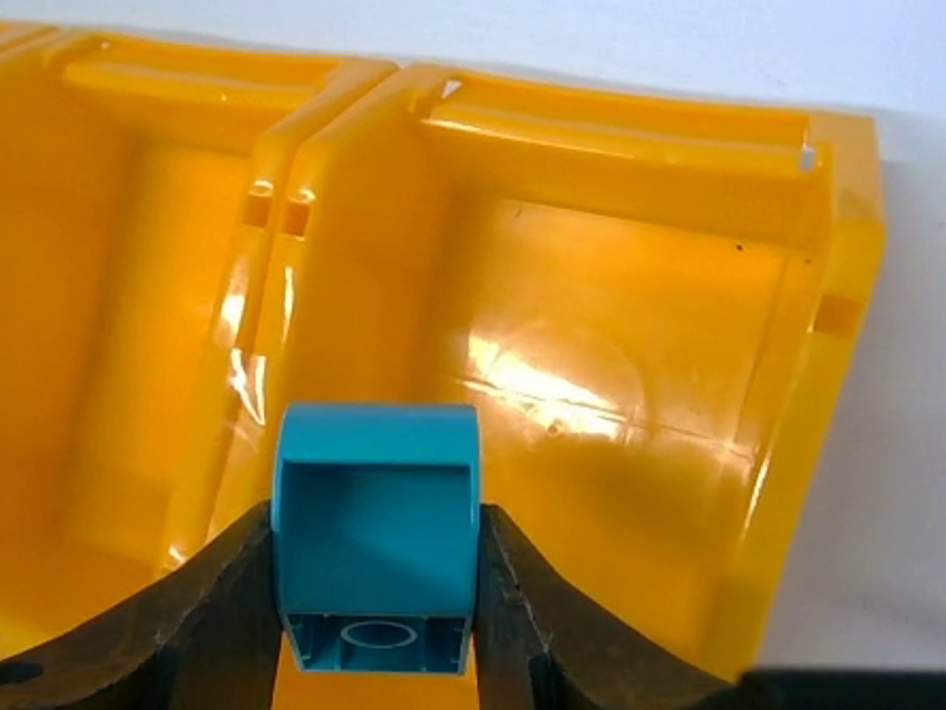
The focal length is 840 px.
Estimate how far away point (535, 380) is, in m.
0.245
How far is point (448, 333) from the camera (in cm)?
25.3
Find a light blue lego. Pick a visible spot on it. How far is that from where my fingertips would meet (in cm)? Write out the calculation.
Where the fingertips would meet: pixel (378, 524), depth ~ 14.9 cm
Light blue lego: pixel (376, 482), depth ~ 13.3 cm
Ahead = object depth - fingertip depth = 13.3 - 14.9 = -1.6 cm
Right of the fingertips ~ 0.0 cm
Down from the fingertips ~ -0.8 cm
Distance = sqrt(ahead**2 + right**2 + down**2) = sqrt((-1.6)**2 + 0.0**2 + (-0.8)**2) = 1.8 cm
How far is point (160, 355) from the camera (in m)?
0.287
